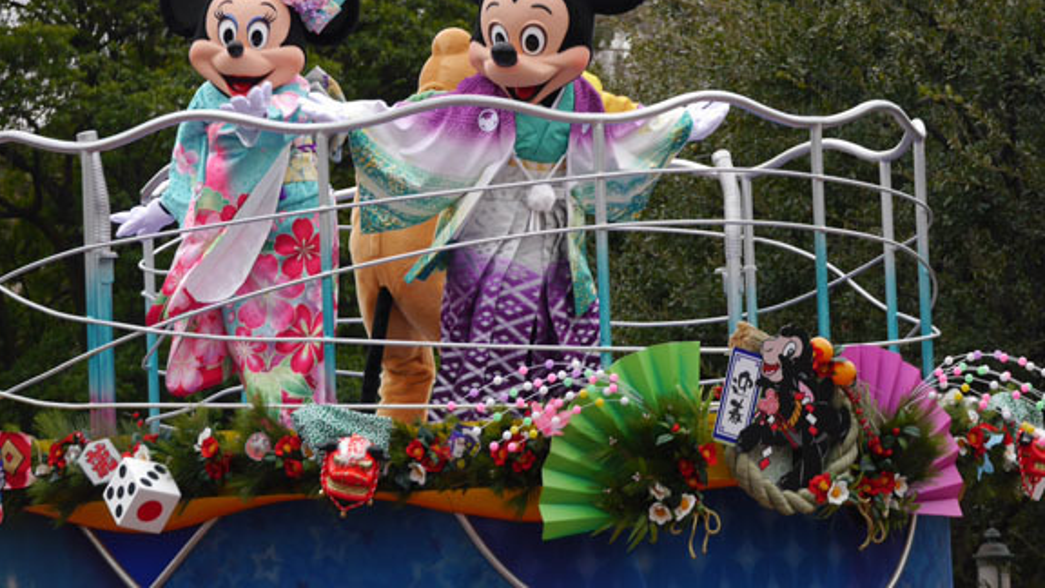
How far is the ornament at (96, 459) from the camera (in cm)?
2050.0
